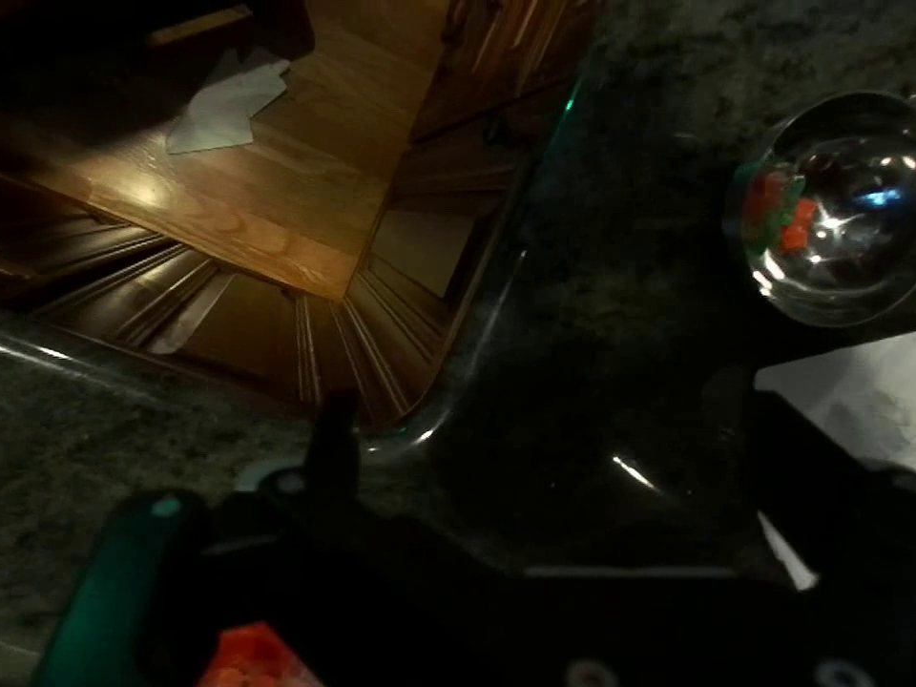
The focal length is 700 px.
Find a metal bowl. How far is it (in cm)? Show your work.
Pixel: (853, 154)
Opposite edges: (795, 117), (897, 303)
Apparent span = √((897 − 795)² + (303 − 117)²) = 212 px
Actual span ≈ 11.5 cm
Distance = focal length × actual span ÷ apparent span = 700 × 11.5 ÷ 212 = 38.0 cm
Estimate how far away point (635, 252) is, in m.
0.420
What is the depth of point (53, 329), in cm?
38.8
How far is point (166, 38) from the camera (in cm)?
117.8
